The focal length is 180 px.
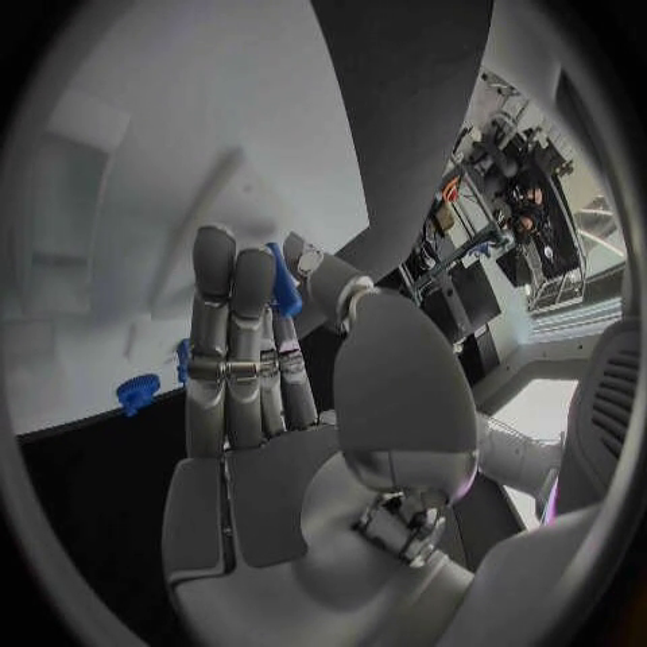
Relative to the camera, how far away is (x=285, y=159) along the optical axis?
0.251ft

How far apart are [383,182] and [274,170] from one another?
111 millimetres

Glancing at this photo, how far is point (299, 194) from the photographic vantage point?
0.102 meters

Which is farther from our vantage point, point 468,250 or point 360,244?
point 468,250

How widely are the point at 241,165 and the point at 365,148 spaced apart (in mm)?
83

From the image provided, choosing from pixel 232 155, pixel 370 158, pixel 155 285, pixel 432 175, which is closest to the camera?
pixel 232 155

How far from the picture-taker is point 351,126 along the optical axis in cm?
7.9

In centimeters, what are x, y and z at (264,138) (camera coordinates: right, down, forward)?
(-2.3, -6.5, 6.2)

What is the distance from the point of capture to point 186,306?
4.75 inches

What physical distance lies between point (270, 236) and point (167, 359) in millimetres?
177

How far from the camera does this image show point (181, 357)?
0.148 m

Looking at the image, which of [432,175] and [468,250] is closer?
[432,175]

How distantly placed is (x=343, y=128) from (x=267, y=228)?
6.7 cm

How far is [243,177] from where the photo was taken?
71 millimetres

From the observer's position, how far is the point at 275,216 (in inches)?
4.15

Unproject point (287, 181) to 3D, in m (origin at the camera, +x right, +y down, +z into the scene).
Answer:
(-0.016, -0.063, 0.089)

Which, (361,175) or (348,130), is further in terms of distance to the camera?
(361,175)

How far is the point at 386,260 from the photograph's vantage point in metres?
0.392

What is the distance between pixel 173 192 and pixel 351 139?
3.75 inches

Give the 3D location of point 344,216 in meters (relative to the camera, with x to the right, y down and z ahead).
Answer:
(0.024, -0.076, 0.150)

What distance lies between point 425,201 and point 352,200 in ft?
0.538

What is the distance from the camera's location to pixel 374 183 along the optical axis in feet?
0.449

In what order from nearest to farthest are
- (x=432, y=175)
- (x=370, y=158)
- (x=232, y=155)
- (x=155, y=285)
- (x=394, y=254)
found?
(x=232, y=155), (x=155, y=285), (x=370, y=158), (x=432, y=175), (x=394, y=254)
